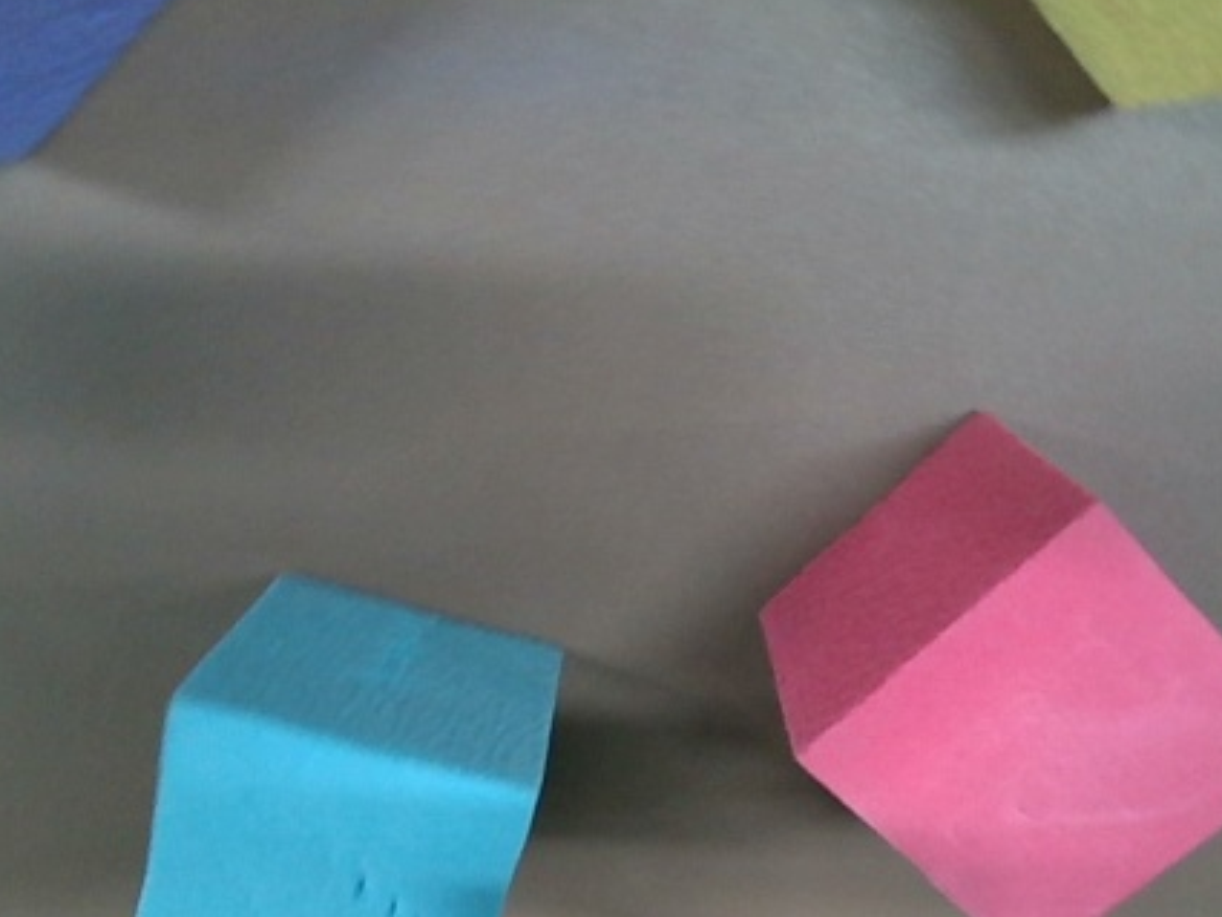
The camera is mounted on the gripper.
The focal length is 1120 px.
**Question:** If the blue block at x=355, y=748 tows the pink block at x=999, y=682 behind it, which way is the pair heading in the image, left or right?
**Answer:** Left

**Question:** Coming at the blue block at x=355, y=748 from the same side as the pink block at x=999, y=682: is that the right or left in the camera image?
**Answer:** Right

